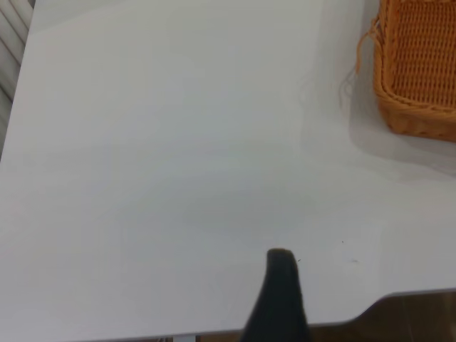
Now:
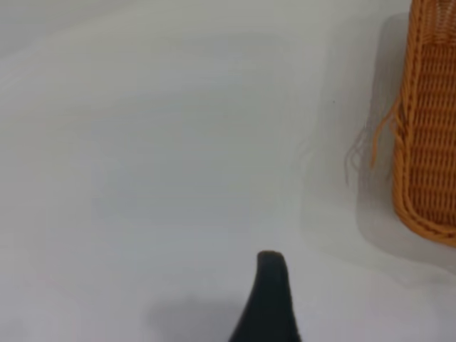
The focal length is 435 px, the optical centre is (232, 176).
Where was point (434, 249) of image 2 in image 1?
[418, 151]
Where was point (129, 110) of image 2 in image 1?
[155, 59]
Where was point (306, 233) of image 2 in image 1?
[305, 144]
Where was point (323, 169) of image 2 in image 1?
[319, 97]
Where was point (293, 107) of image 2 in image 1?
[293, 53]
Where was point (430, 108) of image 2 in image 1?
[407, 40]
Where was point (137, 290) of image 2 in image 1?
[160, 190]
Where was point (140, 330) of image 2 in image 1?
[163, 220]
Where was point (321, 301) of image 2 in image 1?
[320, 194]
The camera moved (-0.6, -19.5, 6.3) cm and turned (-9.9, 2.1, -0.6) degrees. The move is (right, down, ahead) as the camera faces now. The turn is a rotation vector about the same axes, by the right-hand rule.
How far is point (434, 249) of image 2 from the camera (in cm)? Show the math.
In image 1: (418, 151)
Lens distortion: small
Without the rotation = (418, 151) rotated by (9.9, -2.1, 0.6) degrees = (404, 77)
Disparity in y = 77 − 249 = -172 px
Pixels from centre = 77 − 176 = -99 px
Depth = (focal length × move down − pixels from centre × move ahead) / disparity = (435 × (-19.5) − (-99) × 6.3) / (-172) = (-8482.5 − (-623.7)) / (-172) = -7858.8 / (-172) = 45.7 cm
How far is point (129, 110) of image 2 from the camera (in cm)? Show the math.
In image 1: (155, 59)
Lens distortion: small
Without the rotation = (155, 59) rotated by (9.9, -2.1, 0.6) degrees = (135, -29)
Disparity in y = -29 − 110 = -139 px
Pixels from centre = -29 − 176 = -205 px
Depth = (focal length × move down − pixels from centre × move ahead) / disparity = (435 × (-19.5) − (-205) × 6.3) / (-139) = (-8482.5 − (-1291.5)) / (-139) = -7191 / (-139) = 51.7 cm
